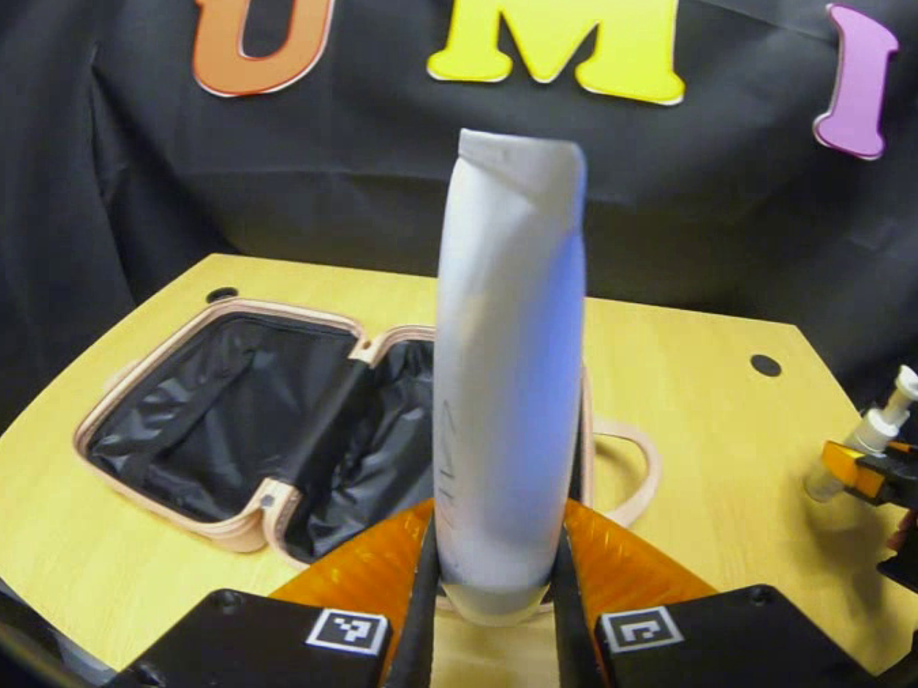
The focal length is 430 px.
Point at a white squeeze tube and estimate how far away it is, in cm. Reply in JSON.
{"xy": [509, 321], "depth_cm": 7.6}
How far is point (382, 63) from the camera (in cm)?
46.8
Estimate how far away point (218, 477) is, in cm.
25.4
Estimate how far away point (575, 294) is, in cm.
7.9
